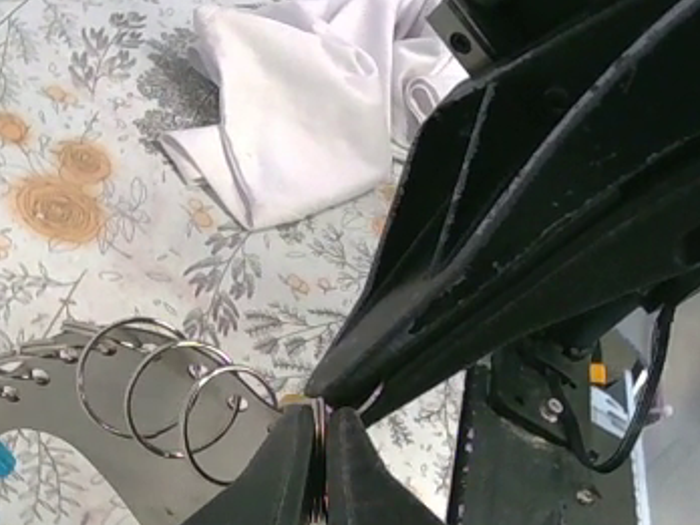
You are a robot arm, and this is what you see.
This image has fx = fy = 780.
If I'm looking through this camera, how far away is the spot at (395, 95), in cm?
56.3 cm
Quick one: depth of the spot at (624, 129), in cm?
13.6 cm
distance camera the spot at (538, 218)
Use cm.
14.3 cm
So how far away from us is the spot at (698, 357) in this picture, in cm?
61.5 cm
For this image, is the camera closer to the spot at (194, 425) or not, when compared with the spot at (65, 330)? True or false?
True
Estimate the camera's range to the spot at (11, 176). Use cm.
37.2 cm
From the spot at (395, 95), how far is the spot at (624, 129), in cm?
43.8 cm
